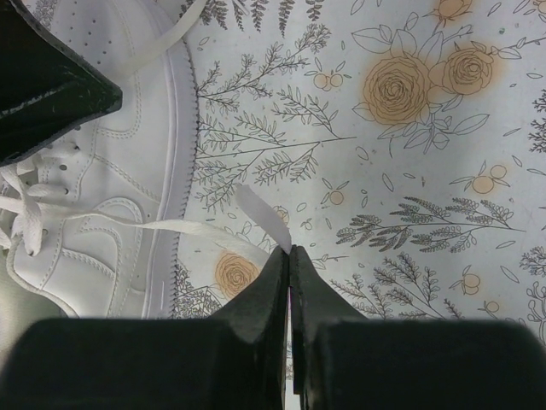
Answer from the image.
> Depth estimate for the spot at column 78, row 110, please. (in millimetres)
192
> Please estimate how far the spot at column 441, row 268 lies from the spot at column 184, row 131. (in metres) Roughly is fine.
0.20
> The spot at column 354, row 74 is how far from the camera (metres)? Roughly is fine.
0.23
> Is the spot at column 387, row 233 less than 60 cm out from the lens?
Yep.
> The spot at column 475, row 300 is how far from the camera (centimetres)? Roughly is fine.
22
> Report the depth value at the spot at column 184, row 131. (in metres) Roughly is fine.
0.26
